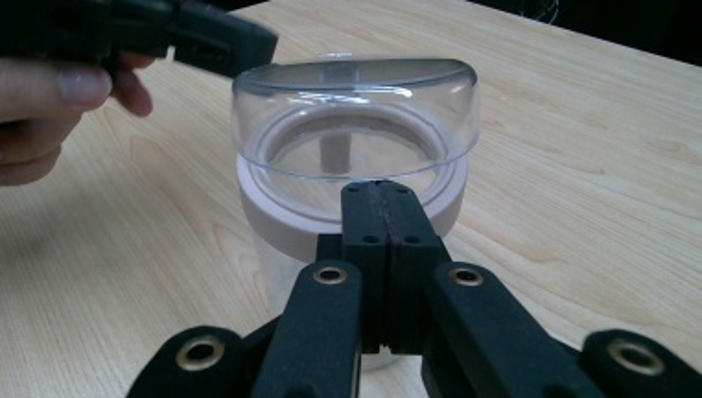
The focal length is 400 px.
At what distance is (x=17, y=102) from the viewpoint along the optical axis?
5.65 inches

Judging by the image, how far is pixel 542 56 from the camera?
0.41 metres

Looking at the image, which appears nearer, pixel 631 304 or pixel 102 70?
pixel 102 70

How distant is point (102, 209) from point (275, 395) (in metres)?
0.25

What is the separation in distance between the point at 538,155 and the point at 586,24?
1.44 metres

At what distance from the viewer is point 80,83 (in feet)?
0.48

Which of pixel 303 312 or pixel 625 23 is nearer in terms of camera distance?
pixel 303 312

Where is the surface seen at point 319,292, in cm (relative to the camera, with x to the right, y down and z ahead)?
(-0.5, 1.6, 6.8)

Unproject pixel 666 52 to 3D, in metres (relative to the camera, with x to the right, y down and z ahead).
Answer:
(1.033, -0.481, 1.334)

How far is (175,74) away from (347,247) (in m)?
0.37

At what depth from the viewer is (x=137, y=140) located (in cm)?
30.1

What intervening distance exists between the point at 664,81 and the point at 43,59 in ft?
1.53

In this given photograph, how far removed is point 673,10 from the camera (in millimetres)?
1218

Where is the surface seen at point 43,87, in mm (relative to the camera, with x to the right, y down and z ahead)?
(-113, -41, 142)

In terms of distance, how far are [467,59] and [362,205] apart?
0.36m

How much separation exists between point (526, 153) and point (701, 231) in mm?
109

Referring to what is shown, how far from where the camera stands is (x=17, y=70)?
0.14 meters

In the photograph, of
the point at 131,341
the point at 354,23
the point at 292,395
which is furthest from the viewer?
the point at 354,23

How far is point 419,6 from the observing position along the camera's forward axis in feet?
1.71

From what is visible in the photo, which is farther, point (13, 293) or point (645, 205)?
point (645, 205)

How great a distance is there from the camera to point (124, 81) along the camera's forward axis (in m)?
0.18

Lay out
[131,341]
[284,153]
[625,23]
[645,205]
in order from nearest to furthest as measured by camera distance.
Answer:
[284,153] → [131,341] → [645,205] → [625,23]

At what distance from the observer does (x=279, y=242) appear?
109 mm
